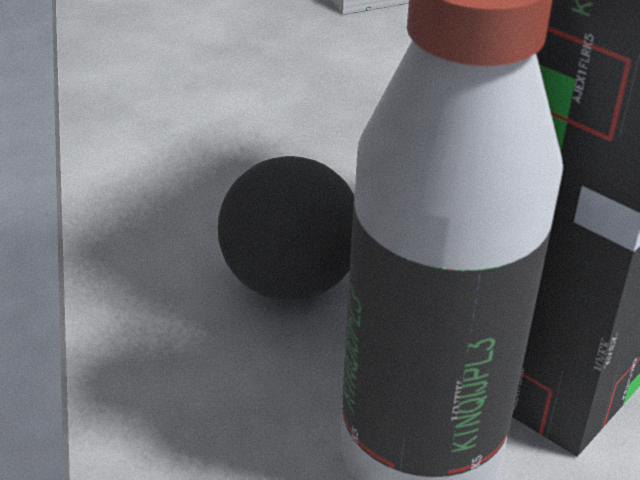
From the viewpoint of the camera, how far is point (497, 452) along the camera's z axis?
0.305 meters

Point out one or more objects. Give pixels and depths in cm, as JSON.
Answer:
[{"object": "ball", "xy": [287, 228], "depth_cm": 33.9}]

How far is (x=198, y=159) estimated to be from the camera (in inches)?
17.06

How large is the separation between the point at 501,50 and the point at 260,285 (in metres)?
0.149

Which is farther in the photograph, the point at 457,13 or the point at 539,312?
the point at 539,312

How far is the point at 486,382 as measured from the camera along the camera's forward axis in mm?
277

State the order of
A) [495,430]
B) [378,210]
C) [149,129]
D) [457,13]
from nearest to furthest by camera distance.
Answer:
[457,13] → [378,210] → [495,430] → [149,129]

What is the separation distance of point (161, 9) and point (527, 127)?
32.6cm

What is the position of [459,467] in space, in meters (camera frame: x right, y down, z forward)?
(0.038, 0.062, 0.296)

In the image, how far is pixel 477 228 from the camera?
0.242m

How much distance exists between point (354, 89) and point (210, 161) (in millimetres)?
81

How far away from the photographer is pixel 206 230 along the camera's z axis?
39.9 cm

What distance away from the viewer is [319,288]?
35.3cm

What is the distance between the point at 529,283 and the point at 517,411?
80 millimetres

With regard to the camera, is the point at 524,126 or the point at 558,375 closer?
the point at 524,126

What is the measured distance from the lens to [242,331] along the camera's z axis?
1.181 feet

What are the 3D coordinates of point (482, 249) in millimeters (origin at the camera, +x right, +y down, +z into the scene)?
(37, 2, 246)

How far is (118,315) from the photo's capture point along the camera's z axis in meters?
0.364
